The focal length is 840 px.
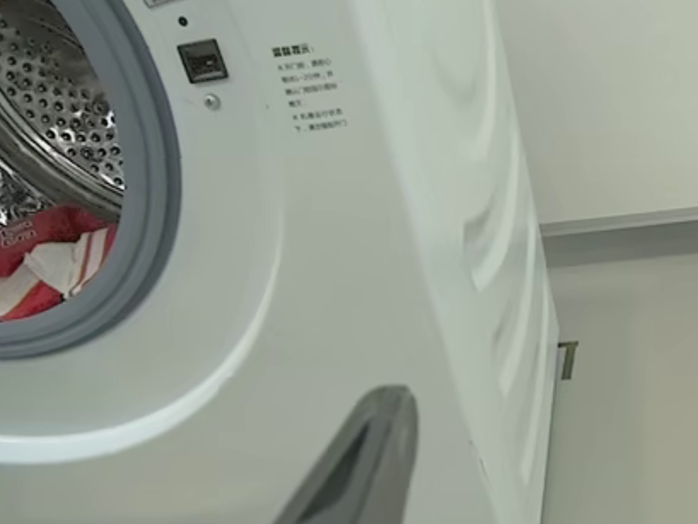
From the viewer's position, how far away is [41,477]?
67.0 cm

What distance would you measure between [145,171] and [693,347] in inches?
27.06

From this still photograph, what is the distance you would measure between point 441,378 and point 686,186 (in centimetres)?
68.8

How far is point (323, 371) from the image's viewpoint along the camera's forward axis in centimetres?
57.0

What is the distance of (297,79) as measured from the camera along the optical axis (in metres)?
0.485

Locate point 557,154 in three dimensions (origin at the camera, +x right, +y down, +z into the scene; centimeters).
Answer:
(26.9, -14.4, 111.5)

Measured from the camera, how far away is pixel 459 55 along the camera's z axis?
0.680 metres

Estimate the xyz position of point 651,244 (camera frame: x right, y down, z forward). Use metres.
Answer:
(0.446, -0.034, 1.235)

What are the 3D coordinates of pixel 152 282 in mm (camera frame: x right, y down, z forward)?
(-122, 15, 590)

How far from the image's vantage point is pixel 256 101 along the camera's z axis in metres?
0.502

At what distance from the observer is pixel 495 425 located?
616 mm

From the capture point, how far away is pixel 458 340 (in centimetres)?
55.5

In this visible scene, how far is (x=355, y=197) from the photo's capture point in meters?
0.509

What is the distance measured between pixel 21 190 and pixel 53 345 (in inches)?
9.90

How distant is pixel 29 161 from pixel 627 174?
0.686 m

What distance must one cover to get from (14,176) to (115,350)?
0.285 m

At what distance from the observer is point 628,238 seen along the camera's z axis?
125.5cm
